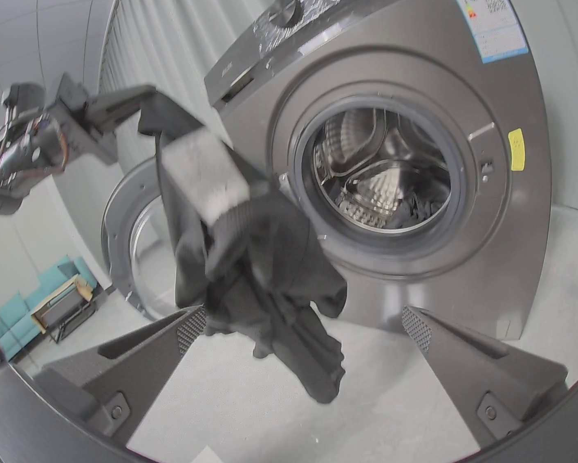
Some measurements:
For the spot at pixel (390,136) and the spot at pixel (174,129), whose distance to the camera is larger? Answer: spot at pixel (390,136)
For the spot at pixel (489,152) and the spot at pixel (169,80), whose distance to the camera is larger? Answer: spot at pixel (169,80)
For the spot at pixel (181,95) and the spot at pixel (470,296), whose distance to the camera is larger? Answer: spot at pixel (181,95)
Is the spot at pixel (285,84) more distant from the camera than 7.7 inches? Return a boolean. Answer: True
